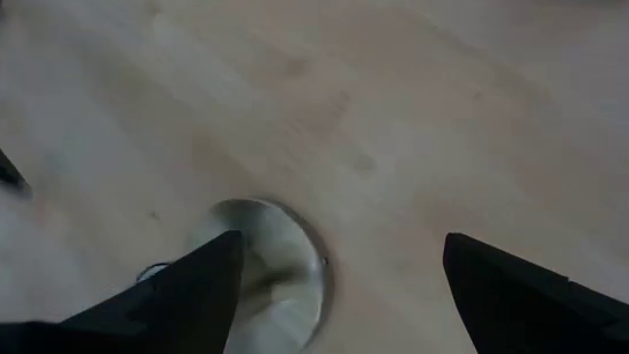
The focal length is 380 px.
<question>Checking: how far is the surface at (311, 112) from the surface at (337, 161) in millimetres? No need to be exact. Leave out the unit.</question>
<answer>33</answer>
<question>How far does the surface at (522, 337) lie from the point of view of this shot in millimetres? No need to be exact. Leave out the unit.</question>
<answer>74</answer>
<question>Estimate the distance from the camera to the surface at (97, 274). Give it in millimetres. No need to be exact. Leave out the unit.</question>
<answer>277</answer>
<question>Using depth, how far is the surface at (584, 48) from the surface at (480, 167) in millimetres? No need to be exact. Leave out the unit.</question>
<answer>75</answer>
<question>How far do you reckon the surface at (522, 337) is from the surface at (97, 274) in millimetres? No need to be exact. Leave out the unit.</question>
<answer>290</answer>
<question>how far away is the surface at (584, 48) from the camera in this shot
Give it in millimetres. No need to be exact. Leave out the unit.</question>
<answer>188</answer>
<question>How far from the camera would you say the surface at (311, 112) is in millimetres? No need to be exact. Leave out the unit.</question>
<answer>230</answer>
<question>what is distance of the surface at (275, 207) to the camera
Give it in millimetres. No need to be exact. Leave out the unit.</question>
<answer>227</answer>
